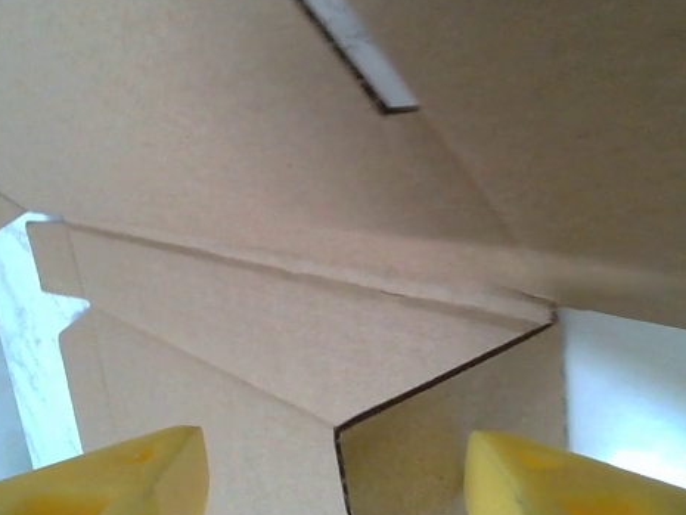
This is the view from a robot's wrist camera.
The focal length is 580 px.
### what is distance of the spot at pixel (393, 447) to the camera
About 9.1 cm.

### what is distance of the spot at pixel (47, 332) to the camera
About 41.5 cm.

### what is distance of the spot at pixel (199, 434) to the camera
About 9.0 cm.

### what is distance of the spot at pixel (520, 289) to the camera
About 11.1 cm.

